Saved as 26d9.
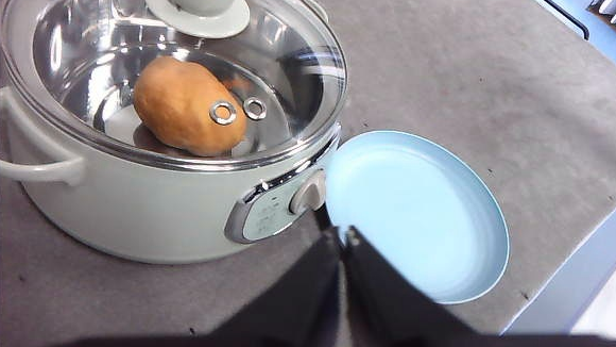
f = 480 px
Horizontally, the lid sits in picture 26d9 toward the left.
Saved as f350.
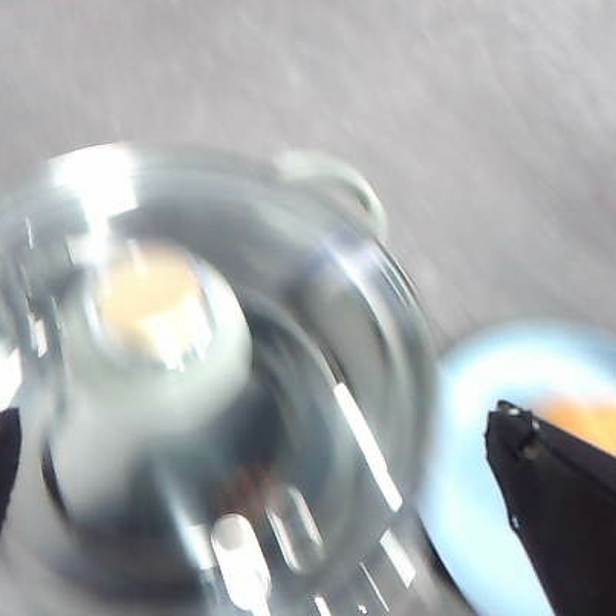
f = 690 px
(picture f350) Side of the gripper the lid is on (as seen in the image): left
